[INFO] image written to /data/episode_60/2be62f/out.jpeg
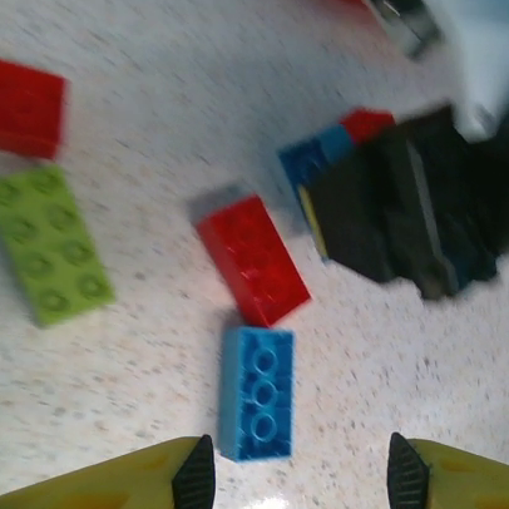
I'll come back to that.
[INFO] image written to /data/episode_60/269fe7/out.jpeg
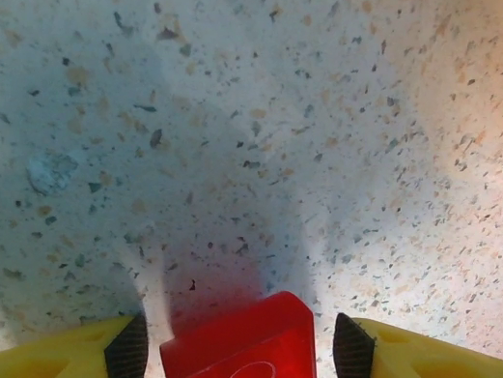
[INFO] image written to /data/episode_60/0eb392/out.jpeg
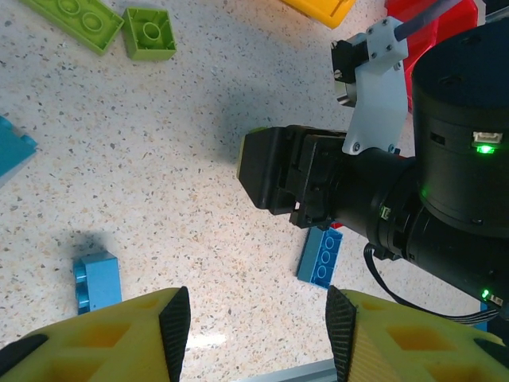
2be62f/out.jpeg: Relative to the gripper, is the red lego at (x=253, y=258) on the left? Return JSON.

{"answer": true}

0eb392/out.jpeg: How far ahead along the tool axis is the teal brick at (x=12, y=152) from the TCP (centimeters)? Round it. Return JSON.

{"answer_cm": 10}

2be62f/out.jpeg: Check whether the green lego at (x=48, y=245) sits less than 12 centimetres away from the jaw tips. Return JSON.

{"answer": false}

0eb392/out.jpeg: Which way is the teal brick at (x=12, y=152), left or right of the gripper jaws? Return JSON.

{"answer": "left"}

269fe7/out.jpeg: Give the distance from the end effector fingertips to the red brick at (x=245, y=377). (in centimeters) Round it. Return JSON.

{"answer_cm": 1}

